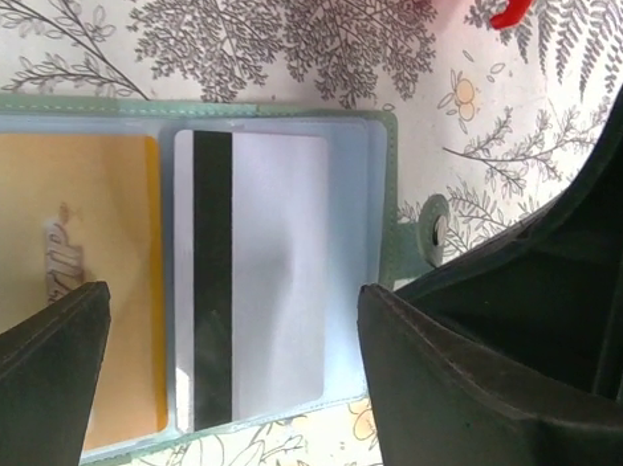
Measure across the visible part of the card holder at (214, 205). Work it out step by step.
True size ~ 10.4 cm
Edge pixels: (125, 453), (141, 102)
Size in the image = sqrt((141 - 125)**2 + (453 - 102)**2) = 351 px
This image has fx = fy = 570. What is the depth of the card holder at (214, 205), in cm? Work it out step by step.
Distance = focal length * true size / size in the image = 570 * 10.4 / 351 = 16.9 cm
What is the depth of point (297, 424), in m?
0.200
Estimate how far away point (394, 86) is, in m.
0.209
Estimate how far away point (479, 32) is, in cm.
22.8
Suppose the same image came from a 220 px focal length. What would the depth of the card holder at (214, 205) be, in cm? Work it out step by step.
Distance = focal length * true size / size in the image = 220 * 10.4 / 351 = 6.5 cm
